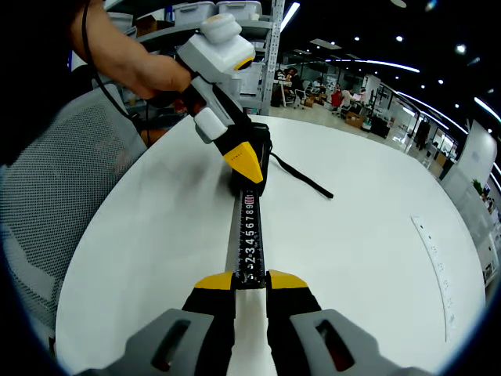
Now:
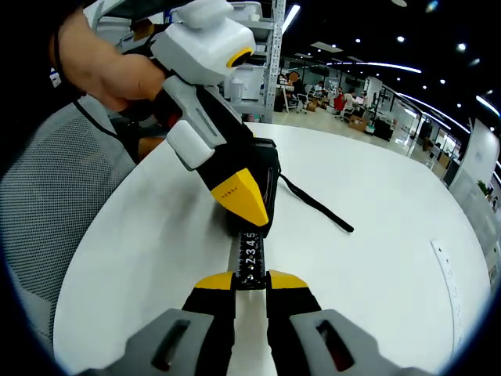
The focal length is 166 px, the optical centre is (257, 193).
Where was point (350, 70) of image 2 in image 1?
[348, 67]
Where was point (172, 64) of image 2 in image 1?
[197, 67]
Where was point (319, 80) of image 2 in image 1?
[317, 76]
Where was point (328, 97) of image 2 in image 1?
[326, 93]
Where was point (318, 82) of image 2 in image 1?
[317, 78]
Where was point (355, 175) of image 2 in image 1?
[341, 159]
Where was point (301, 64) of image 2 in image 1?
[300, 60]
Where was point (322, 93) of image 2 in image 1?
[320, 89]
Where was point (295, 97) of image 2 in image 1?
[293, 93]
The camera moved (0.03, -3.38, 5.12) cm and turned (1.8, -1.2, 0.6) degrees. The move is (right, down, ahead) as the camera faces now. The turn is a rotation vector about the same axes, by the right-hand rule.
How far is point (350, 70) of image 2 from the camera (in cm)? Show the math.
Match in image 1: (348, 67)
Lens distortion: too large to triangulate
Depth: about 399.7 cm
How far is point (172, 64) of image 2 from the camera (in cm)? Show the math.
Match in image 1: (197, 67)
Lens distortion: too large to triangulate
Depth: about 8.3 cm
